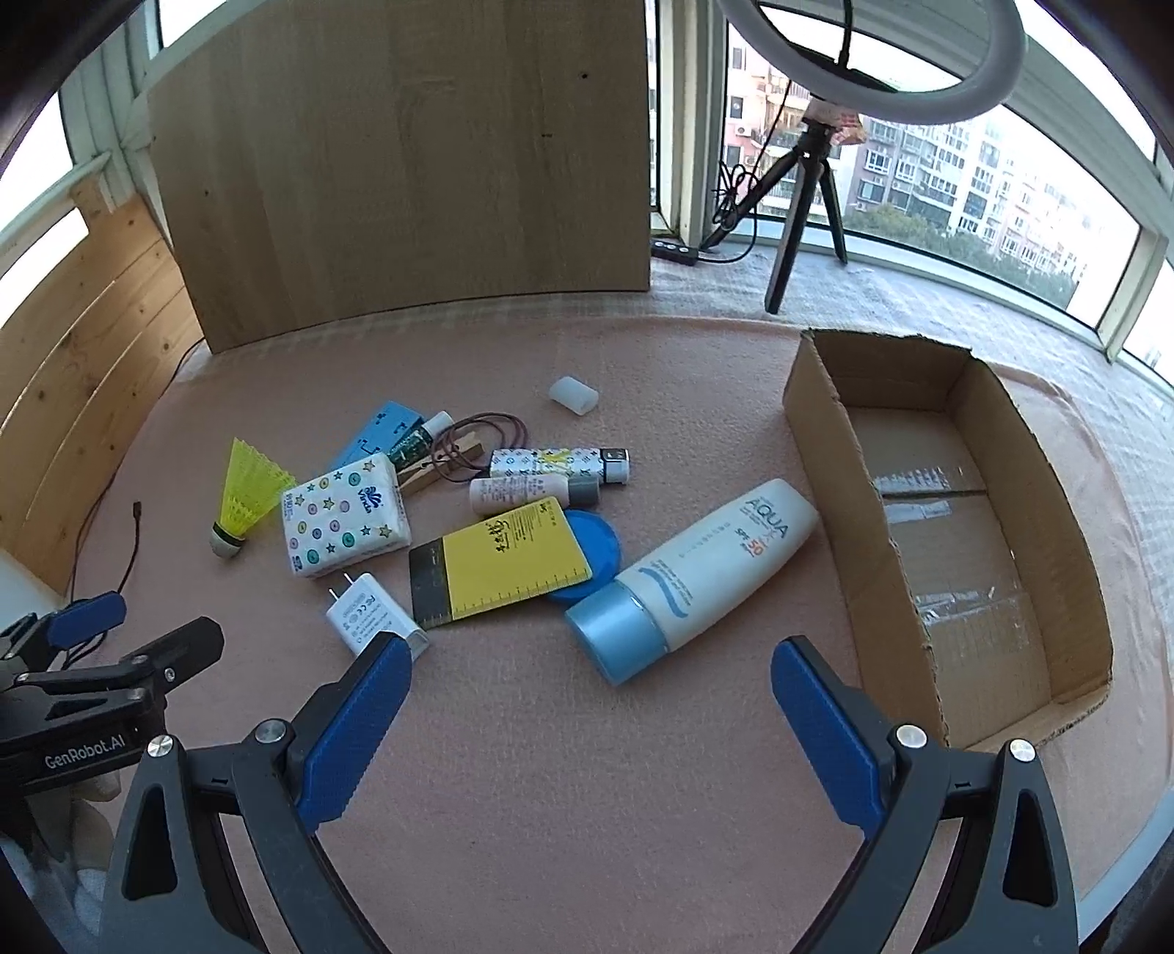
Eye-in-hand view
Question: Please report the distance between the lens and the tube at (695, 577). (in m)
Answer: about 0.200 metres

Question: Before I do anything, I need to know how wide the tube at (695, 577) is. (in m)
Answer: about 0.044 metres

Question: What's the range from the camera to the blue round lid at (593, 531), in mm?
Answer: about 233 millimetres

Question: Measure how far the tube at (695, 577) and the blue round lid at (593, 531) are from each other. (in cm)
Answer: about 6.0 centimetres

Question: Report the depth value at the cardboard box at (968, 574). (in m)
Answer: about 0.210 metres

